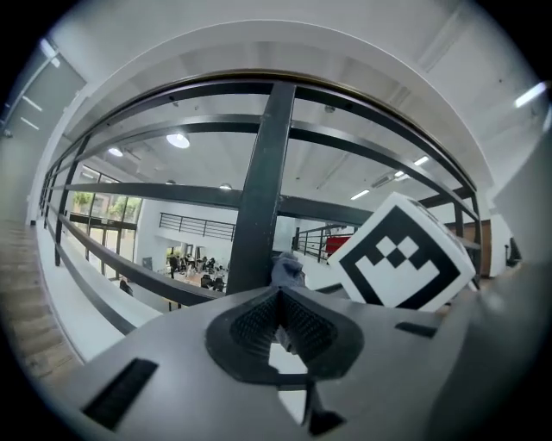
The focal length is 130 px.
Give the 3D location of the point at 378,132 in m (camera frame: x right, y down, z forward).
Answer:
(2.561, -2.333, 2.478)

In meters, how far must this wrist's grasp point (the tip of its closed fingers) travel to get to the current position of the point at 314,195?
7.146

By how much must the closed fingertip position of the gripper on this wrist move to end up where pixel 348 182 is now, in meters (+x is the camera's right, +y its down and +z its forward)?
(3.162, -1.881, 5.258)

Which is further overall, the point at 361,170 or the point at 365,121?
the point at 361,170

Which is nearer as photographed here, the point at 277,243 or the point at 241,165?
the point at 241,165

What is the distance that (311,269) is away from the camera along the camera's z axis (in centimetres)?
332.9

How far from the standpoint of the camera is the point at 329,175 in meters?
5.080

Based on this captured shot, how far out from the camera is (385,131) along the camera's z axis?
2357 mm

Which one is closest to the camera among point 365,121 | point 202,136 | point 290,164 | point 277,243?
point 365,121

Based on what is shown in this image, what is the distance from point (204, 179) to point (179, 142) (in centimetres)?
462.4

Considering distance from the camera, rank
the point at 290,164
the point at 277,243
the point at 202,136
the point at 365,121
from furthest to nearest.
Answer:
the point at 277,243
the point at 290,164
the point at 202,136
the point at 365,121

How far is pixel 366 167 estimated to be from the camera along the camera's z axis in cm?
404.8

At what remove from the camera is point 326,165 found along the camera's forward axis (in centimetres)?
486.6

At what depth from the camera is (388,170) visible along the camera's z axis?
3764mm

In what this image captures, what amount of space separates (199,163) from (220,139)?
215.2 cm

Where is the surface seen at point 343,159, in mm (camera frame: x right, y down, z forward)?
(2197, -2128, 3915)

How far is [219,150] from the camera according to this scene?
455.1 centimetres

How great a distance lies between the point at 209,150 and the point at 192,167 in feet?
6.055

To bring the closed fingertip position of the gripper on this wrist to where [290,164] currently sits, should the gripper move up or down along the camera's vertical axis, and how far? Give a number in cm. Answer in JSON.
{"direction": "up", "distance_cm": 253.8}

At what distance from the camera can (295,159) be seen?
15.999 ft

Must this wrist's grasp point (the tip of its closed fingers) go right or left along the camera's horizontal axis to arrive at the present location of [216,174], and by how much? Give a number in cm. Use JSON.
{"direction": "left", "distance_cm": 334.2}

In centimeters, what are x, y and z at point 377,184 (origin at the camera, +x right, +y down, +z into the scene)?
(350.1, -134.4, 391.1)

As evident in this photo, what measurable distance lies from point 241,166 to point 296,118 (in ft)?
11.778

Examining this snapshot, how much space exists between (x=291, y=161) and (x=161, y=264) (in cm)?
939.1

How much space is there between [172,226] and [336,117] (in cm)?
874.8

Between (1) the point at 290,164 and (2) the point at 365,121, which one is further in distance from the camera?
(1) the point at 290,164

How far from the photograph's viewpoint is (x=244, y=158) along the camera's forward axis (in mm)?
5208
